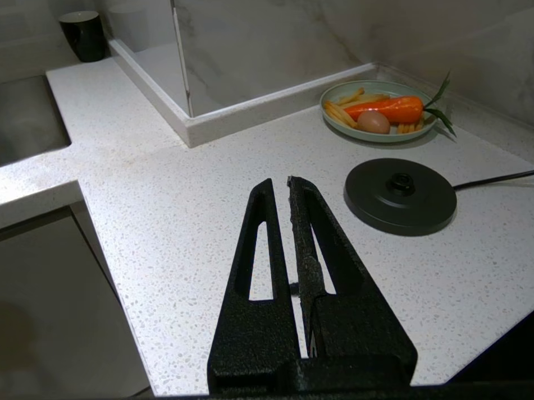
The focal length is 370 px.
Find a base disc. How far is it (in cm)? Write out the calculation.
Location: (398, 196)
Opposite edges: (343, 187), (456, 207)
Size in pixels = sqrt((456 - 343)^2 + (207 - 187)^2) = 115 px
True size: about 13.6 cm
Depth = focal length * true size / size in pixels = 370 * 13.6 / 115 = 43.8 cm
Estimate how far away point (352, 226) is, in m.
0.441
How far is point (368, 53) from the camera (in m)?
0.690
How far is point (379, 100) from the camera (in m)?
0.632
